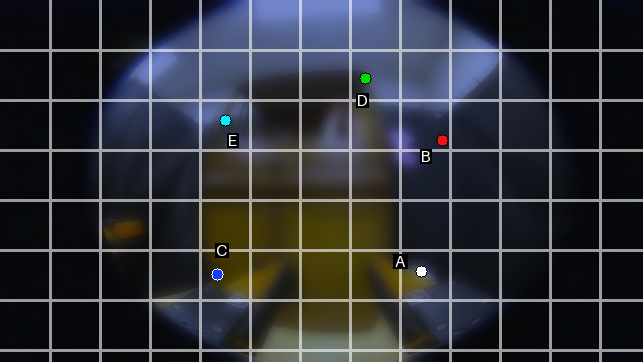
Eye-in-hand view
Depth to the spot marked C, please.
approximately 36.9 centimetres
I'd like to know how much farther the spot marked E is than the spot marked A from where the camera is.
approximately 6.8 centimetres
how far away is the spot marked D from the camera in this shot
approximately 51.5 centimetres
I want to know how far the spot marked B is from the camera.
approximately 90.9 centimetres
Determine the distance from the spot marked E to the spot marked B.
approximately 135.2 centimetres
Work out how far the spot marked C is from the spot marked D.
approximately 100.7 centimetres
